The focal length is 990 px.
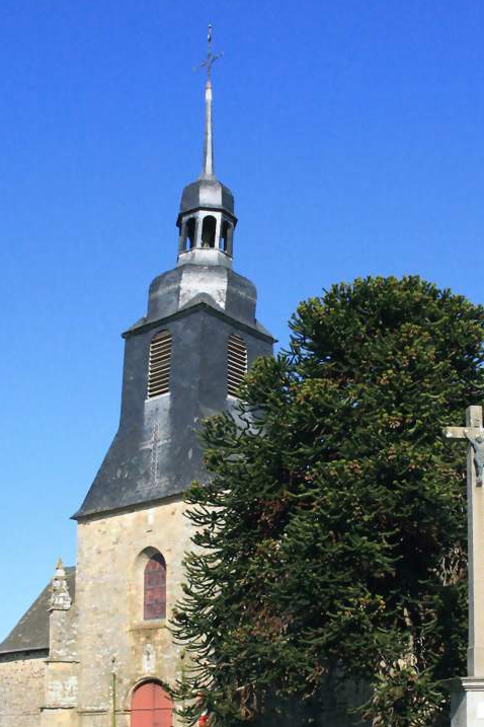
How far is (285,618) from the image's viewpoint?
76.1ft

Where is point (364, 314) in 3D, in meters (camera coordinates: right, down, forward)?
(3.09, -1.23, 25.07)

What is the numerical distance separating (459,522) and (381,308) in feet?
19.0

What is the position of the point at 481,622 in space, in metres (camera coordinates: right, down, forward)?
(4.38, 4.72, 17.79)

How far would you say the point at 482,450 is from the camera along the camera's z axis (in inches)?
760

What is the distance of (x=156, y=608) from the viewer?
30.7m

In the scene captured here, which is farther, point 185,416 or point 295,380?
point 185,416

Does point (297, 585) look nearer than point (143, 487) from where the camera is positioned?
Yes

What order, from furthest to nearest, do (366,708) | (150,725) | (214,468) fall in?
(150,725) → (214,468) → (366,708)

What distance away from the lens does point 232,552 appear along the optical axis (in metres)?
24.3

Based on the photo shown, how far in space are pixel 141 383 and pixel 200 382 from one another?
2928 mm

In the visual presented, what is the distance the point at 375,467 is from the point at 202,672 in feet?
31.7

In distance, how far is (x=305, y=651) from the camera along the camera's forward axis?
21.5m

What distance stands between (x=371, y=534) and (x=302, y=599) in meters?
2.10

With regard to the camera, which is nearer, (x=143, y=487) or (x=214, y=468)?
(x=214, y=468)

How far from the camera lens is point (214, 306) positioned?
33.6 m

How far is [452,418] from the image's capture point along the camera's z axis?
2343 cm

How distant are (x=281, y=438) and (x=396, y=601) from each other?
468cm

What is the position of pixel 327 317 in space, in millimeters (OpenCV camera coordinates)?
(2126, -1130, 24584)

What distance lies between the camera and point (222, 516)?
2512 cm

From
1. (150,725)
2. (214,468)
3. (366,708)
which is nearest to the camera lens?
(366,708)

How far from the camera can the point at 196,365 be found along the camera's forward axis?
3272cm

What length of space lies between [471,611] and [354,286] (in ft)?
32.1
